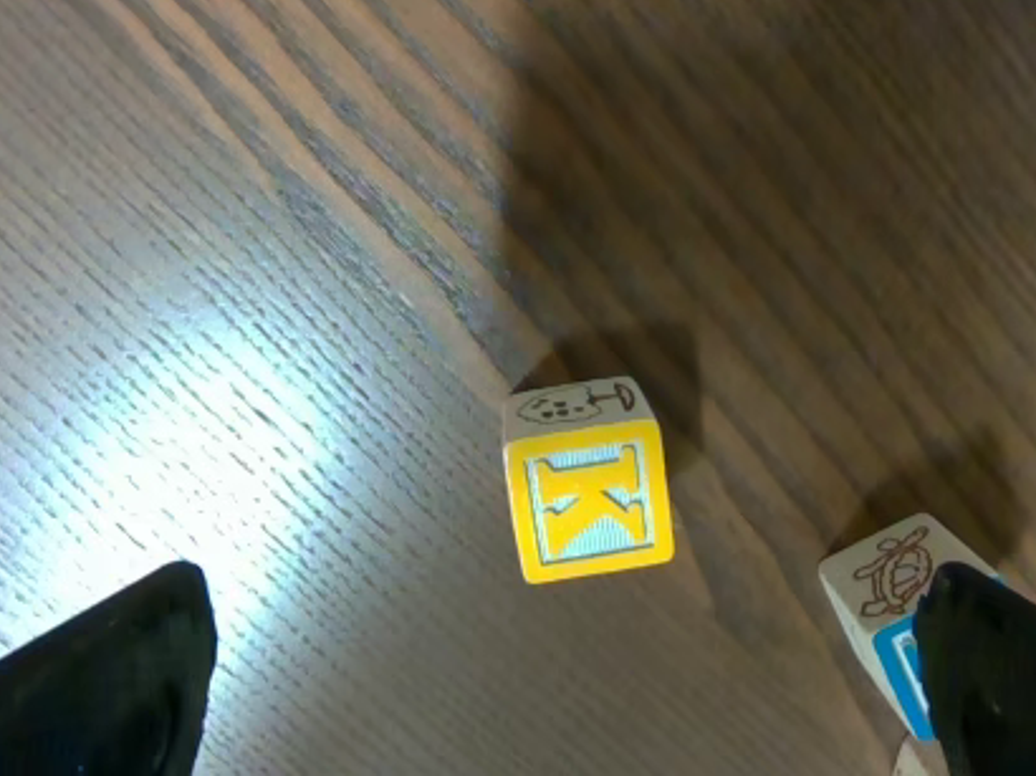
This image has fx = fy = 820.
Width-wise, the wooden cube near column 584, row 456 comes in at 29mm.
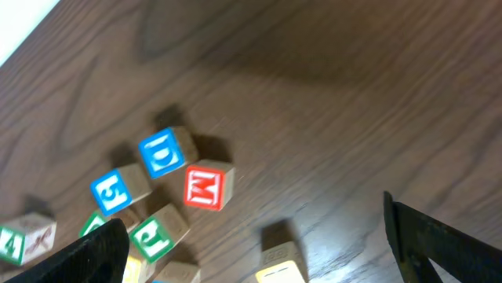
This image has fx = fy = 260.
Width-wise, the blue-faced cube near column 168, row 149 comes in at 40mm.
